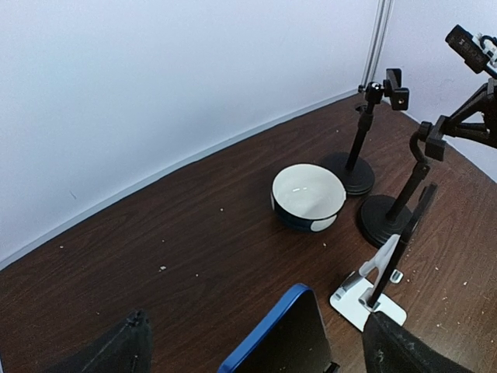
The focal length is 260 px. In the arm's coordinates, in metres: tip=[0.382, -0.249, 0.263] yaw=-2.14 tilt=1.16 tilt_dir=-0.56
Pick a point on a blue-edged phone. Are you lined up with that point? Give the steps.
Blue-edged phone: at (289, 342)
Where the gripper would land, going straight down: (258, 340)
Error right in the image ≈ 0.016 m
Error up in the image ≈ 0.002 m
Image right, in the arm's axes = (cos(yaw), sin(yaw)) = (cos(-2.14), sin(-2.14)) = (-0.539, -0.842)
Image up, in the arm's axes = (-sin(yaw), cos(yaw)) = (0.842, -0.539)
Move = error right × image right + error up × image up = 0.016 × (-0.539, -0.842) + 0.002 × (0.842, -0.539) = (-0.007, -0.015) m
Target = tip + move = (0.382, -0.249) + (-0.007, -0.015) = (0.375, -0.264) m
Length of the move = √((-0.007)² + (-0.015)²) = 0.017 m
Lined up (within 0.02 m)? 0.017 < 0.02, so yes
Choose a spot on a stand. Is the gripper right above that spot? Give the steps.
Stand: at (351, 169)
Where the gripper would land, going straight down: (258, 340)
Error right in the image ≈ 0.174 m
Error up in the image ≈ 0.331 m
Image right, in the arm's axes = (cos(yaw), sin(yaw)) = (cos(-2.14), sin(-2.14)) = (-0.539, -0.842)
Image up, in the arm's axes = (-sin(yaw), cos(yaw)) = (0.842, -0.539)
Move = error right × image right + error up × image up = 0.174 × (-0.539, -0.842) + 0.331 × (0.842, -0.539) = (0.185, -0.325) m
Target = tip + move = (0.382, -0.249) + (0.185, -0.325) = (0.567, -0.574) m
Length of the move = √(0.185² + (-0.325)²) = 0.374 m
Lined up (within 0.02 m)? 0.374 ≥ 0.02, so no
